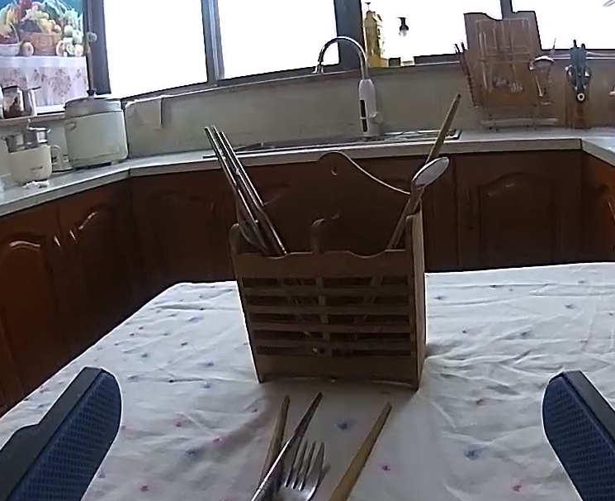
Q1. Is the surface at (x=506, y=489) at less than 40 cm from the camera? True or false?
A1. true

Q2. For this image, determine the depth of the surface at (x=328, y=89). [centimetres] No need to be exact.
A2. 193

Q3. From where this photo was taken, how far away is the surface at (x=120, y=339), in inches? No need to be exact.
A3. 21

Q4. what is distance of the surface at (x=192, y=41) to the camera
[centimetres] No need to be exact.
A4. 223

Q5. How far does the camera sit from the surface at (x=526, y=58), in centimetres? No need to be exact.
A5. 151

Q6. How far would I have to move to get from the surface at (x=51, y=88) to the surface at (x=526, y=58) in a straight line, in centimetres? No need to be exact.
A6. 203

